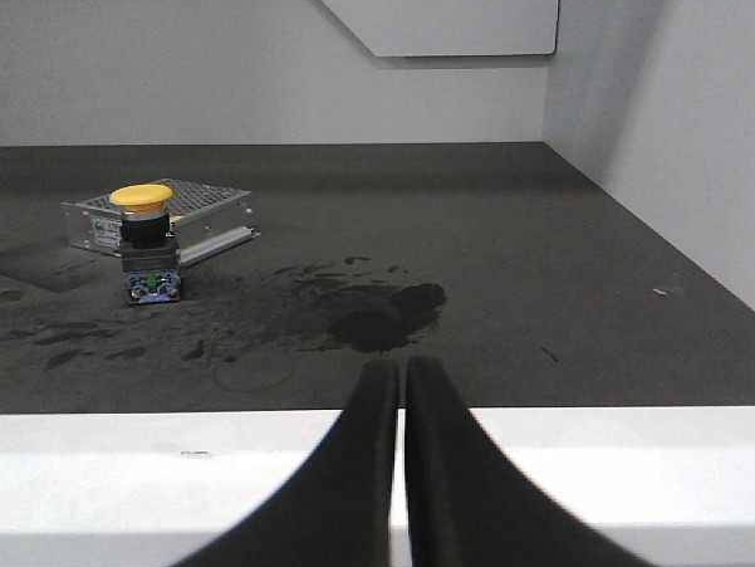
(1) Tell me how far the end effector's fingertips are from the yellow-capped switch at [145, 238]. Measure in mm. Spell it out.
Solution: Three hundred forty-one millimetres
